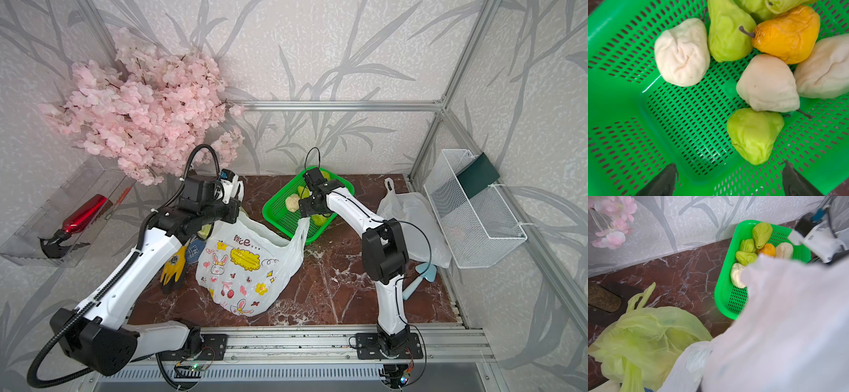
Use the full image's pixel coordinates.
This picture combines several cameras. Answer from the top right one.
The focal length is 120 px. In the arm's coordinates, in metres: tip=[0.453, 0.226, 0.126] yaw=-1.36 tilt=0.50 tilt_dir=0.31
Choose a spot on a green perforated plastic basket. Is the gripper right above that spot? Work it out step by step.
Green perforated plastic basket: pixel (620, 91)
Going straight down, the gripper lands at: (731, 142)
Gap right in the picture ~ -0.171 m
Gap up in the picture ~ 0.067 m
Picture right, in the arm's axes = (cos(yaw), sin(yaw)) = (cos(-1.36), sin(-1.36)) = (0.209, -0.978)
Picture up, in the arm's axes = (-sin(yaw), cos(yaw)) = (0.978, 0.209)
Move = gap right * picture right + gap up * picture up = -0.171 * (0.209, -0.978) + 0.067 * (0.978, 0.209) = (0.030, 0.181) m
Target = tip + move = (0.453, 0.226) + (0.030, 0.181) = (0.483, 0.407) m
Length of the move = sqrt(0.030**2 + 0.181**2) = 0.183 m
Lined up (within 0.02 m)? 0.183 >= 0.02, so no
